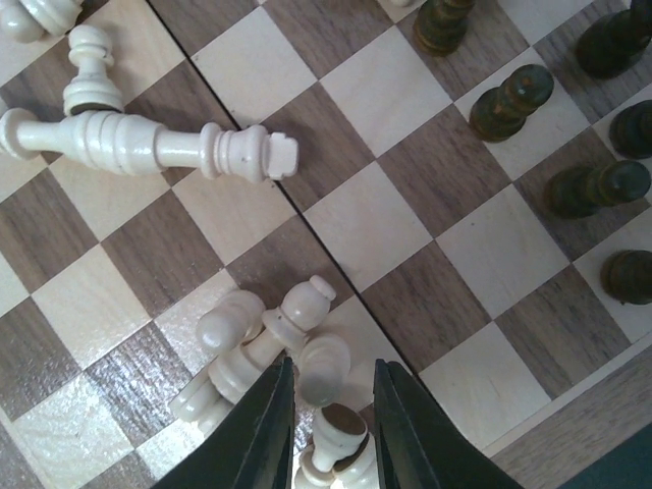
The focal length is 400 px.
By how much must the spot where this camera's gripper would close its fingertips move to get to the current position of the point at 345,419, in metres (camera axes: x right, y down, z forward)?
(0.004, 0.017, 0.019)

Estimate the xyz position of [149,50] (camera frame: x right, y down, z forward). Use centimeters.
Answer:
(-5.5, -6.3, 12.7)

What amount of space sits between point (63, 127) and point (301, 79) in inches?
2.78

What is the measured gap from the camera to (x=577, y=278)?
0.121 meters

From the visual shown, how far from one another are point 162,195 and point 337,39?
0.243 ft

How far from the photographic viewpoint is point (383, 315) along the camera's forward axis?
123 millimetres

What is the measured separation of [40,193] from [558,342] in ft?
0.564

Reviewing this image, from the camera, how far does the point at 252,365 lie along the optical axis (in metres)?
0.112

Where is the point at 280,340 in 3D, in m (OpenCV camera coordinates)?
(-0.011, 0.026, 0.111)

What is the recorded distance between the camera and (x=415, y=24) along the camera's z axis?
0.121m

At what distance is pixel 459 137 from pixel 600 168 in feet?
0.126

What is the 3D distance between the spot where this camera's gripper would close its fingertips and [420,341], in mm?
39

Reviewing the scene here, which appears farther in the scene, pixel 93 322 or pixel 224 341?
pixel 93 322

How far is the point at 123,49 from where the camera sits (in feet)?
0.417

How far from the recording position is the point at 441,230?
122mm

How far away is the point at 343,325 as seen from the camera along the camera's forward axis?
0.406 feet

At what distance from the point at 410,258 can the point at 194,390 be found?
0.242ft

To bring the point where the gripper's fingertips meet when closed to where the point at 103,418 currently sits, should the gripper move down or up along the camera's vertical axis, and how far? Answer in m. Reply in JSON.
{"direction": "down", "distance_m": 0.023}

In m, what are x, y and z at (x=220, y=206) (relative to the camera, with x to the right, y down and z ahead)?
(-0.032, -0.012, 0.126)

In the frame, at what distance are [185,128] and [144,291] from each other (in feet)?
0.177

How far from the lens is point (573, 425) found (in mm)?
121

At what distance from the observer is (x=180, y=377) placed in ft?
0.417

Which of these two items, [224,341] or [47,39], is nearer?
[224,341]

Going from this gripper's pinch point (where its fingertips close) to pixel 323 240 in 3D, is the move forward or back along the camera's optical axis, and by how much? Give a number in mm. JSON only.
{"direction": "forward", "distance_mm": 29}
